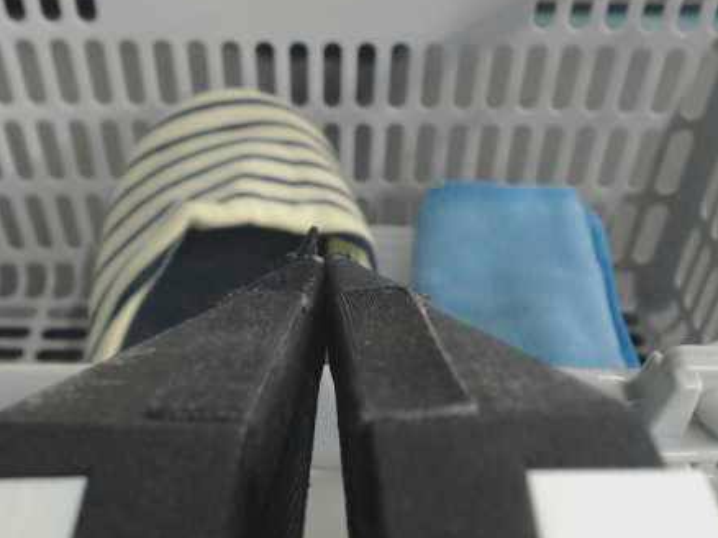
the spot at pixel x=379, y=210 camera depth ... 0.53 meters
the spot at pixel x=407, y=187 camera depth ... 0.53 meters
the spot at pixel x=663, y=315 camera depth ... 0.55 meters
